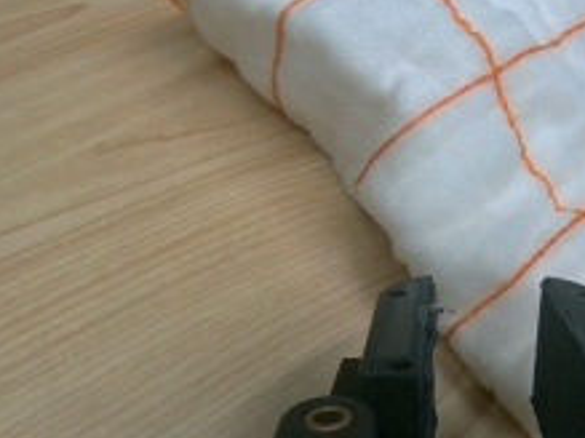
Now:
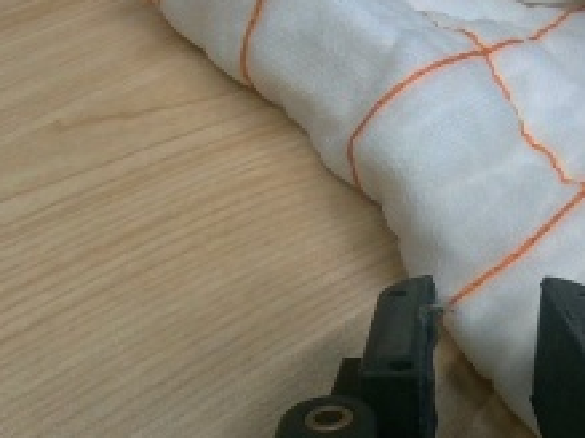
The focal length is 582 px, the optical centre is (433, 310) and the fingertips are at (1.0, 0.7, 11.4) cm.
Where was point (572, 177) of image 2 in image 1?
[566, 205]
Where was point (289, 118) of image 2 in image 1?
[314, 142]
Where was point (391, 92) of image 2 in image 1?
[408, 120]
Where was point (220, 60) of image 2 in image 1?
[253, 81]
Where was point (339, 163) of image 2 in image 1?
[357, 185]
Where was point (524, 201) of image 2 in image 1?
[519, 227]
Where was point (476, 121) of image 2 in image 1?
[483, 146]
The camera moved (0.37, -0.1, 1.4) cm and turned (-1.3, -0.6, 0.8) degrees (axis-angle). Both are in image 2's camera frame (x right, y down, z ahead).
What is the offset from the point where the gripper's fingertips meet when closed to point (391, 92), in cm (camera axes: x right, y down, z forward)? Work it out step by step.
In image 1: (408, 120)
Lens distortion: small
With the camera's turn undone = (408, 120) rotated by (1.3, 0.6, -0.8) degrees = (411, 106)
Parallax in x = 411 - 391 = 20 px
Pixels from centre = 411 - 433 = -22 px
Depth = (focal length × move right - pixels from centre × move ahead) / parallax = (582 × 0.37 - (-22) × 1.4) / 20 = (215.34 - (-30.8)) / 20 = 246.14 / 20 = 12.3 cm
Right of the camera = (x - centre x) × depth / focal length = (391 - 433) × 12.3 / 582 = -0.9 cm
Down from the camera = (y - centre y) × depth / focal length = (92 - 310) × 12.3 / 582 = -4.6 cm
From the fingertips = (right, down, depth) - fingertips = (-0.9, -4.6, 12.3) - (1.0, 0.7, 11.4) = (-1.9, -5.3, 0.9) cm
If I closed now, would that point be between the fingertips? no
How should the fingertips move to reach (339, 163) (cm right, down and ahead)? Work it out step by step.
In image 1: (357, 185)
Lens distortion: small
With the camera's turn undone = (357, 185) rotated by (1.3, 0.6, -0.8) degrees = (361, 172)
Parallax in x = 361 - 339 = 22 px
Pixels from centre = 361 - 433 = -72 px
Depth = (focal length × move right - pixels from centre × move ahead) / parallax = (582 × 0.37 - (-72) × 1.4) / 22 = (215.34 - (-100.8)) / 22 = 316.14 / 22 = 14.4 cm
Right of the camera = (x - centre x) × depth / focal length = (339 - 433) × 14.4 / 582 = -2.3 cm
Down from the camera = (y - centre y) × depth / focal length = (163 - 310) × 14.4 / 582 = -3.6 cm
From the fingertips = (right, down, depth) - fingertips = (-2.3, -3.6, 14.4) - (1.0, 0.7, 11.4) = (-3.3, -4.3, 3.0) cm
If I closed now, would that point be between the fingertips? no
